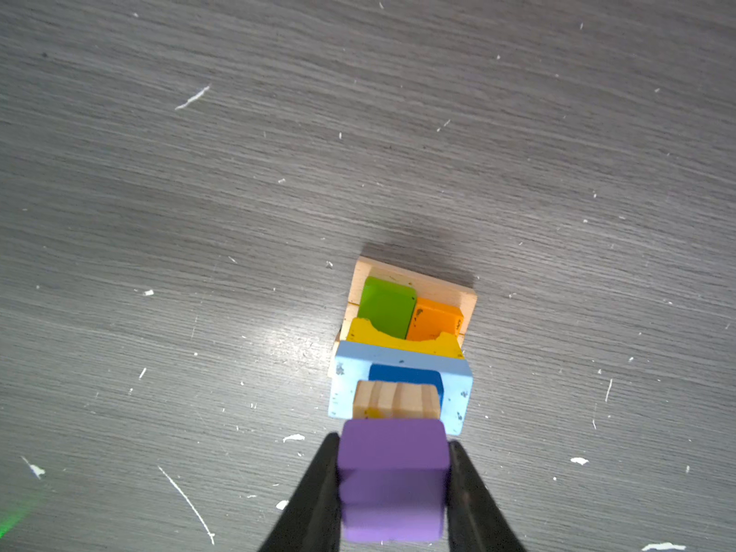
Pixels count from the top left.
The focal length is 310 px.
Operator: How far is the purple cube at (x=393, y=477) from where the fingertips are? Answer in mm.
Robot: About 19 millimetres.
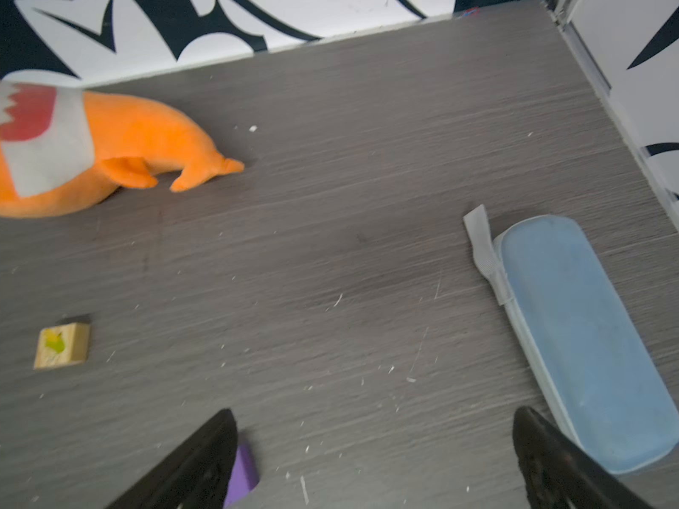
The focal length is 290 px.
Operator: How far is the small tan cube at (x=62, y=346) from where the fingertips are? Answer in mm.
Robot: About 304 millimetres.
